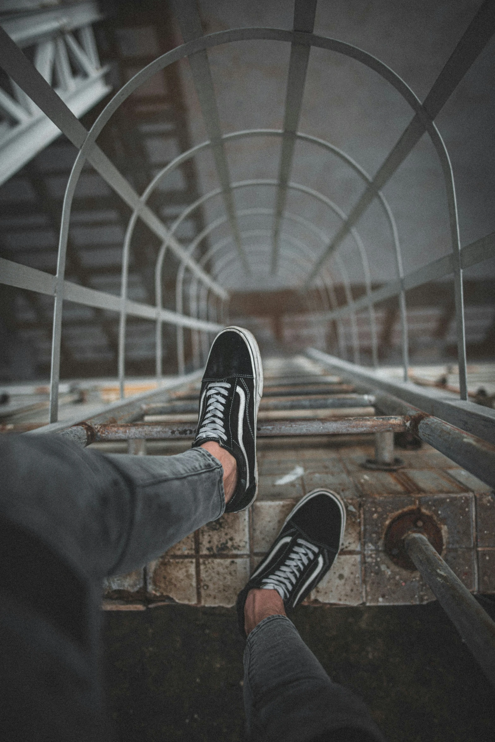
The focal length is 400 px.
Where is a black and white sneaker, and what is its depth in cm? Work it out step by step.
Location: (232, 406)
Edge pixels: (229, 328), (237, 512)
Apparent size = √((237 - 229)² + (512 - 328)²) = 184 px
Physical size ≈ 27.9 cm
Distance from the camera = focal length · physical size / apparent size = 400 · 27.9 / 184 = 60.7 cm
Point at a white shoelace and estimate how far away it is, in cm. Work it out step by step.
Location: (291, 569)
Edge pixels: (274, 589), (311, 544)
Apparent size = √((311 - 274)² + (589 - 544)²) = 58 px
Physical size ≈ 8.2 cm
Distance from the camera = focal length · physical size / apparent size = 400 · 8.2 / 58 = 56.6 cm
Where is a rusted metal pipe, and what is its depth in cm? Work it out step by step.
Location: (263, 429)
Edge pixels: (73, 435), (406, 423)
Apparent size = √((406 - 73)² + (435 - 423)²) = 333 px
Physical size ≈ 47.1 cm
Distance from the camera = focal length · physical size / apparent size = 400 · 47.1 / 333 = 56.6 cm
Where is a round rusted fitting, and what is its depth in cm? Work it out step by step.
Location: (409, 527)
Edge pixels: (387, 555), (431, 516)
Apparent size = √((431 - 387)² + (555 - 516)²) = 59 px
Physical size ≈ 8.5 cm
Distance from the camera = focal length · physical size / apparent size = 400 · 8.5 / 59 = 57.6 cm
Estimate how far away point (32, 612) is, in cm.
31.1
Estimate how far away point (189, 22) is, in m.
0.535
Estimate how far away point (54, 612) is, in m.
0.314
